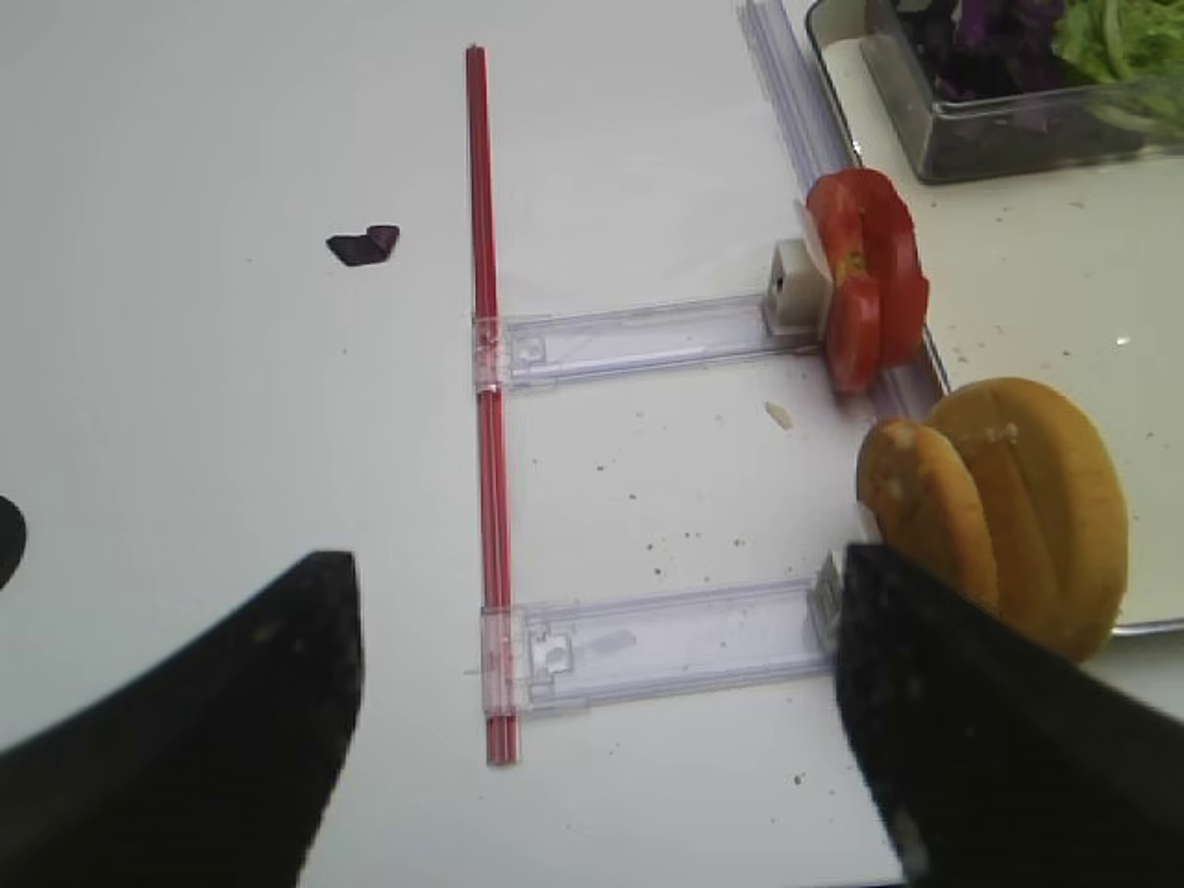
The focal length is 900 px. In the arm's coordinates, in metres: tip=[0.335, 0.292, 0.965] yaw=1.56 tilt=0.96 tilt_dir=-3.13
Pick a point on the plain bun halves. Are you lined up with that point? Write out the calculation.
Plain bun halves: at (999, 509)
Going straight down, the gripper lands at: (618, 843)
Offset right in the image ≈ 0.118 m
Offset up in the image ≈ 0.079 m
Image right, in the arm's axes = (cos(yaw), sin(yaw)) = (cos(1.56), sin(1.56)) = (0.011, 1.000)
Image up, in the arm's axes = (-sin(yaw), cos(yaw)) = (-1.000, 0.011)
Move = offset right × image right + offset up × image up = 0.118 × (0.011, 1.000) + 0.079 × (-1.000, 0.011) = (-0.078, 0.119) m
Goal = tip + move = (0.335, 0.292) + (-0.078, 0.119) = (0.257, 0.411) m
Length of the move = √((-0.078)² + 0.119²) = 0.142 m
Lined up (within 0.02 m)? 0.142 ≥ 0.02, so no
